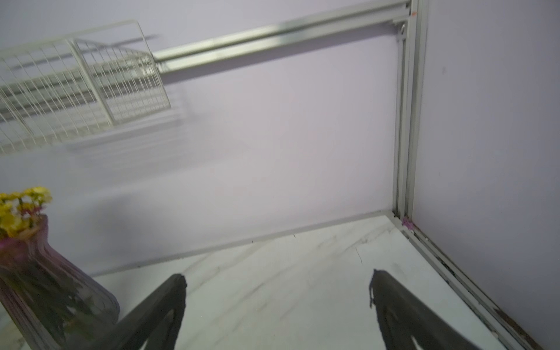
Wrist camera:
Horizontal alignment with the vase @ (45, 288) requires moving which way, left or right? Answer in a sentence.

To center on the vase @ (45, 288), the arm must translate left.

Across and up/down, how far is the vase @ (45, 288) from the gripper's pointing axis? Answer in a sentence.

The alignment correction needed for the vase @ (45, 288) in gripper coordinates is 0.336 metres left and 0.181 metres down.

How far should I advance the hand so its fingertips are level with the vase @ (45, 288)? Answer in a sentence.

In the gripper's forward direction, the gap from the tips to the vase @ (45, 288) measures 0.118 metres.

